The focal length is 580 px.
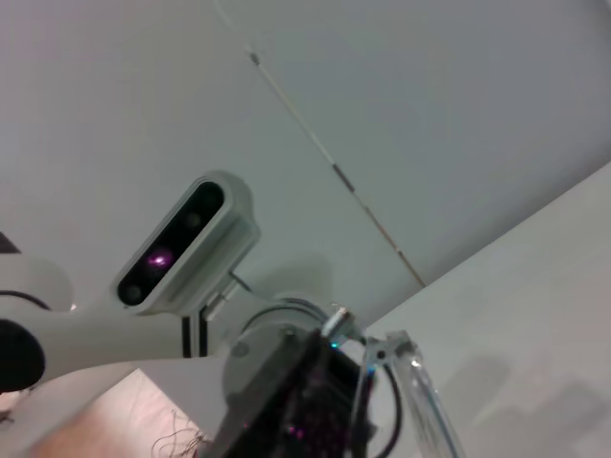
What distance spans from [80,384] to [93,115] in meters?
3.04

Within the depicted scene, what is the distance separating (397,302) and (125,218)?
1.208ft

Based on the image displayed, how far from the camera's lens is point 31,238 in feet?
2.25

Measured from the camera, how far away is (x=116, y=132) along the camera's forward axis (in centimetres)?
66.0

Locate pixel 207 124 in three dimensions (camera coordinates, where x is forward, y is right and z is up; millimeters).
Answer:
(670, -121, 123)

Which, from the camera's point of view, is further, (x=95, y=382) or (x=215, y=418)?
(x=95, y=382)

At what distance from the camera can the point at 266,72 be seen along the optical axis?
660 mm

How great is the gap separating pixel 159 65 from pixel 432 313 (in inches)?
17.03

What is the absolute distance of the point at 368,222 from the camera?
73.8 centimetres

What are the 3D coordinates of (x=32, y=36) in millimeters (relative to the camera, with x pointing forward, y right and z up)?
(616, -295, 205)

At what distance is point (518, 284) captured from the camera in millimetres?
660

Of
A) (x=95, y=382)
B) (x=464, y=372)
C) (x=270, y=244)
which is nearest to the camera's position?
(x=464, y=372)

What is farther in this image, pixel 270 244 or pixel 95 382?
pixel 95 382

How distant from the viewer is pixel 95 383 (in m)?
3.32

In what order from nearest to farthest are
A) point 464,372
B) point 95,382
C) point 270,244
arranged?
point 464,372 → point 270,244 → point 95,382

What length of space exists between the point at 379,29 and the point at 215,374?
484 mm

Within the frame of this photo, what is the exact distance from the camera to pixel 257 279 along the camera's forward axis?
0.74 m

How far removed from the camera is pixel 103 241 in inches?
27.56

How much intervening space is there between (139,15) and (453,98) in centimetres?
36.9

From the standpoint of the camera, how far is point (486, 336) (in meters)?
0.62

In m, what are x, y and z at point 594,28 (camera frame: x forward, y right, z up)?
(0.695, 0.336, 0.241)

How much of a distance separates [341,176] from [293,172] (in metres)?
0.06
